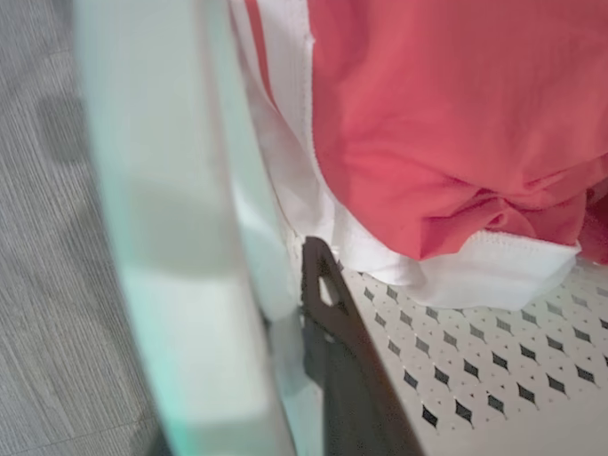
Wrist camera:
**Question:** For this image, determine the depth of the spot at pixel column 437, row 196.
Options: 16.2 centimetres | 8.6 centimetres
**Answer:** 16.2 centimetres

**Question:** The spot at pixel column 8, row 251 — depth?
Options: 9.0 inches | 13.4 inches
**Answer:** 13.4 inches

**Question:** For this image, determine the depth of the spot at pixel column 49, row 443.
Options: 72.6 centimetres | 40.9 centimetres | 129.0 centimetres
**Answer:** 40.9 centimetres

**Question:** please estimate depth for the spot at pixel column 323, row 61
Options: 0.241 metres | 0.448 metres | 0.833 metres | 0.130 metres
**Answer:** 0.130 metres

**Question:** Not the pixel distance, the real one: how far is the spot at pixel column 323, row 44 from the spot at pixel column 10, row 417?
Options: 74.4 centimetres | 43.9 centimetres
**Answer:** 43.9 centimetres

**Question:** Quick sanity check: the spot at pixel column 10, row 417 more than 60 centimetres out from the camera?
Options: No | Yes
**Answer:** No

